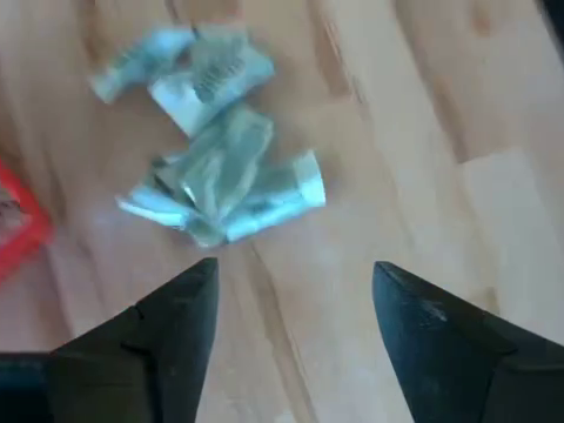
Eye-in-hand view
What's the 3D distance the spot at 250,308 to the spot at 554,210? A rough figure will do.
7 inches
For this image, is the camera closer to the spot at 458,76 or not, when compared with the spot at 66,179? True or false?
false
How far from the camera would you say the spot at 250,308 is? A rough figure will do.
7 inches
depth of the spot at 374,49
A rough figure will do.
8 inches
Not the pixel distance, the real one: how far is the spot at 315,72 from the spot at 458,76? A rough figure will do.
3 inches
Please report the distance between the lens and the spot at 291,153. A rough figure will do.
8 inches
From where this photo was taken, how far away is the spot at 315,72? A rough figure will do.
8 inches
how far between the spot at 291,153 and the spot at 66,179
A rough figure will do.
4 inches
